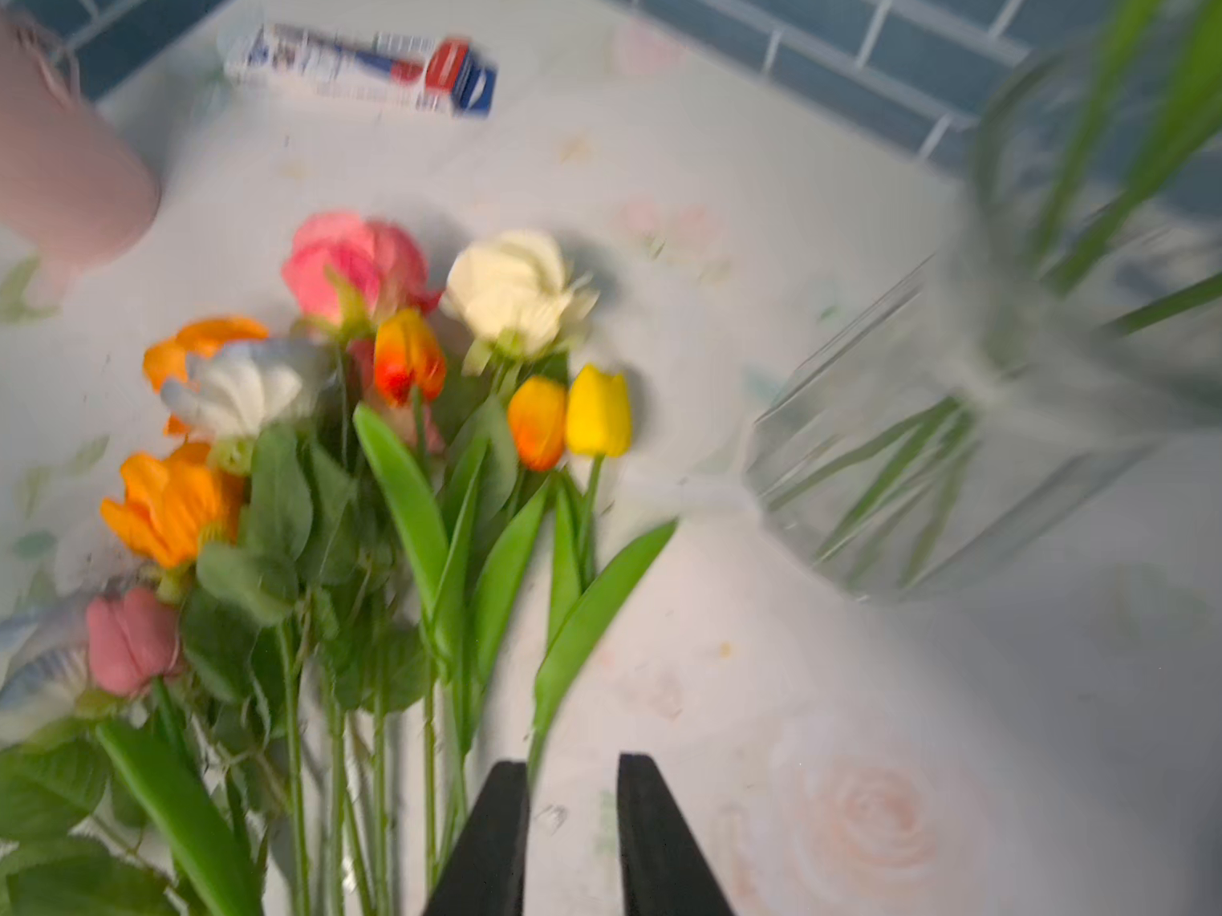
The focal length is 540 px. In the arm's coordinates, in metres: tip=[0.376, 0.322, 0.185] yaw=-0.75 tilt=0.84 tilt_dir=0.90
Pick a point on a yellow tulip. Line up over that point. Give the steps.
Yellow tulip: at (596, 398)
Going straight down, the gripper lands at: (591, 731)
Offset right in the image ≈ 0.006 m
Offset up in the image ≈ 0.136 m
Image right, in the arm's axes = (cos(yaw), sin(yaw)) = (cos(-0.75), sin(-0.75)) = (0.732, -0.682)
Image up, in the arm's axes = (-sin(yaw), cos(yaw)) = (0.682, 0.732)
Move = offset right × image right + offset up × image up = 0.006 × (0.732, -0.682) + 0.136 × (0.682, 0.732) = (0.097, 0.095) m
New position = tip + move = (0.376, 0.322) + (0.097, 0.095) = (0.473, 0.417) m
Length of the move = √(0.097² + 0.095²) = 0.136 m
Lined up before the move (within 0.02 m)? 0.136 ≥ 0.02, so no
